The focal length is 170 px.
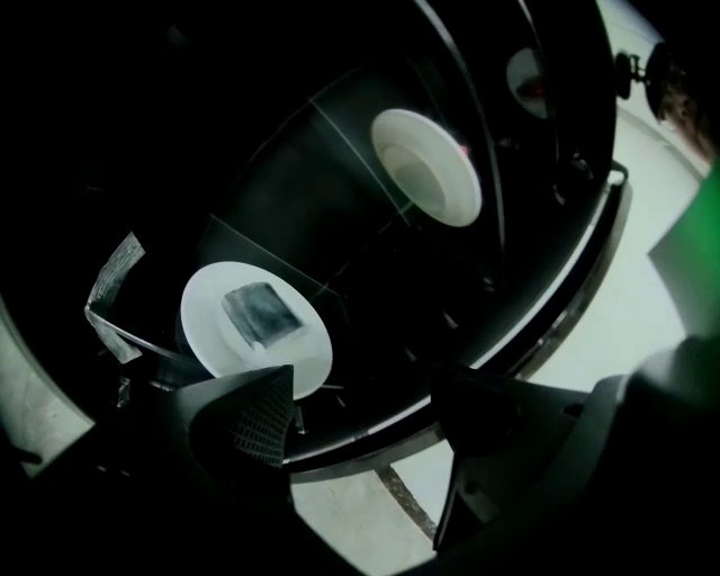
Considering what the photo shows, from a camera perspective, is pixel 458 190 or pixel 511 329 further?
pixel 511 329

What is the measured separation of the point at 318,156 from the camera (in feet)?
0.677

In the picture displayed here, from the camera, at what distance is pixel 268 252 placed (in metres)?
0.274

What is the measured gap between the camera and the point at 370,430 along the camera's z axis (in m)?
0.214

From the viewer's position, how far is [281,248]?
27.9 centimetres

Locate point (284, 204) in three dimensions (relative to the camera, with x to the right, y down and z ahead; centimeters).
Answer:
(-12.4, -12.6, 23.5)

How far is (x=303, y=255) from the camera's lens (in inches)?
12.06

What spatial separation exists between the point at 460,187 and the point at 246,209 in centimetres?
27.8

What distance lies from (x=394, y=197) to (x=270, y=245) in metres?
0.238

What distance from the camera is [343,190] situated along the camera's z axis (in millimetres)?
254

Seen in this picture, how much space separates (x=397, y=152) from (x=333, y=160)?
0.120m

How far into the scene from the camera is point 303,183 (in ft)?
0.739

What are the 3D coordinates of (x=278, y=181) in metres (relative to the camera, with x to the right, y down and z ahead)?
(-0.124, -0.151, 0.209)

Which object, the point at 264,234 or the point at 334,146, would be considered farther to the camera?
the point at 264,234

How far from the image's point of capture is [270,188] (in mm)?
211

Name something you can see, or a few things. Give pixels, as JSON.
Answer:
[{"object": "round white food plate", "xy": [306, 341]}]

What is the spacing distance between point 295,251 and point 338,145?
188 millimetres
